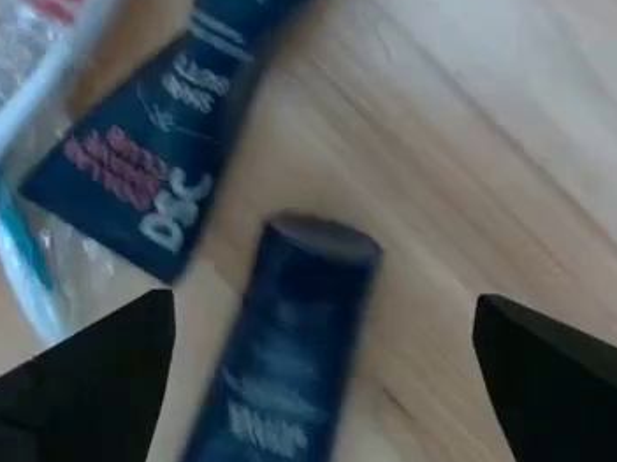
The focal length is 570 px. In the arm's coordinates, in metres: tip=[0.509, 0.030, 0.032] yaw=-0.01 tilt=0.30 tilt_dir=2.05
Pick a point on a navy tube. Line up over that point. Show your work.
Navy tube: at (275, 366)
Where the gripper would land: (330, 298)
Gap right in the picture ~ -0.012 m
Gap up in the picture ~ -0.015 m
Picture right, in the arm's axes = (cos(yaw), sin(yaw)) = (cos(-0.01), sin(-0.01)) = (1.000, -0.010)
Picture up, in the arm's axes = (-sin(yaw), cos(yaw)) = (0.010, 1.000)
Move = gap right * picture right + gap up * picture up = -0.012 * (1.000, -0.010) + (-0.015) * (0.010, 1.000) = (-0.012, -0.015) m
Goal = tip + move = (0.509, 0.030) + (-0.012, -0.015) = (0.497, 0.015) m
Distance to move = sqrt((-0.012)**2 + (-0.015)**2) = 0.019 m
Lined up before moving (within 0.02 m)? 0.019 < 0.02, so yes
